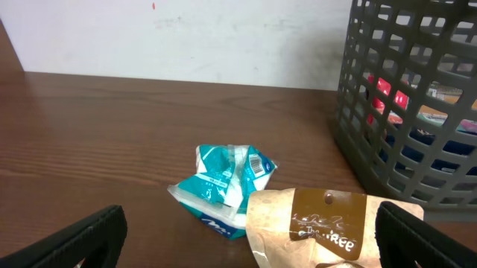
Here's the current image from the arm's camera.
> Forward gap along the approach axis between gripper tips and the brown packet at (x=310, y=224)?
Roughly 9.7 cm.
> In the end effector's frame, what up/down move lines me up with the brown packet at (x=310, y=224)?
You'd move 10.4 cm down.
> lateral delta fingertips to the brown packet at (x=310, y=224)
From here, 6.7 cm to the right.
